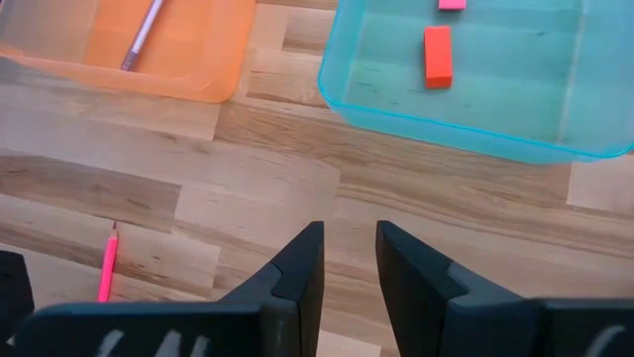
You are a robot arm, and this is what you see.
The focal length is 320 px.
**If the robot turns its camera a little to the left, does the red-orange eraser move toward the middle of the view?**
no

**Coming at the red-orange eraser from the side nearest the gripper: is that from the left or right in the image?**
left

